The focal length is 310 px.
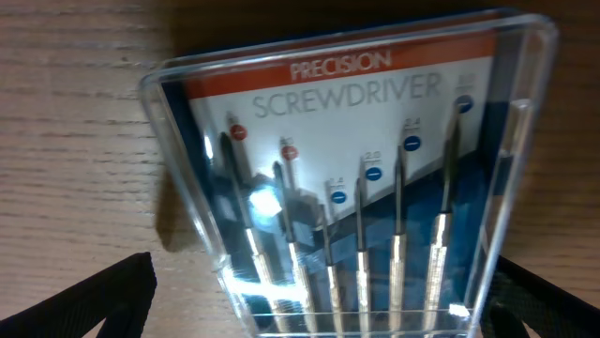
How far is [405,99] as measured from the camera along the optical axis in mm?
64

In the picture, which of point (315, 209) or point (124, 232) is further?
point (124, 232)

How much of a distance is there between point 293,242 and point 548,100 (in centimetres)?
7.0

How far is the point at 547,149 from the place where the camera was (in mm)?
74

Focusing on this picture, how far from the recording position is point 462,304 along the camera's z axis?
3.50 inches

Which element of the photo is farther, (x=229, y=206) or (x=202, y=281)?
(x=202, y=281)

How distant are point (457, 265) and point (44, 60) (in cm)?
11.8

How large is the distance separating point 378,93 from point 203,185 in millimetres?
49

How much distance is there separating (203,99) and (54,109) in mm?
43

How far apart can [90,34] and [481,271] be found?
0.373 feet

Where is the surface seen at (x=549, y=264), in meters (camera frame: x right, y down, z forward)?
(0.080, 0.031, 0.095)

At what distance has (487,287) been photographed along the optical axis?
0.264ft

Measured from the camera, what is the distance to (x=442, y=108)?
0.065 m

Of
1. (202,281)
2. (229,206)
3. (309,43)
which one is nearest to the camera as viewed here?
(309,43)

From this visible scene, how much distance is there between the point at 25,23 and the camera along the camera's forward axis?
0.219 ft

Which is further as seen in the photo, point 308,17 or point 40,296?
point 40,296

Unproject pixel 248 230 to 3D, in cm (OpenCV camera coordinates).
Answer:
(-1.4, 1.8, 8.5)

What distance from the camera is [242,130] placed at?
2.77 inches

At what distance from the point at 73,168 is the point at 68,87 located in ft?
0.085

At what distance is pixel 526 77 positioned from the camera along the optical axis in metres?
0.063

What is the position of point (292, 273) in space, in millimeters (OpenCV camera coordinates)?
(-2, 32, 93)

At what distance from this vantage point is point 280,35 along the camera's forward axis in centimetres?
6.4

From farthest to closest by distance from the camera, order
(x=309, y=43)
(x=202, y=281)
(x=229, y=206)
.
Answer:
(x=202, y=281) > (x=229, y=206) > (x=309, y=43)
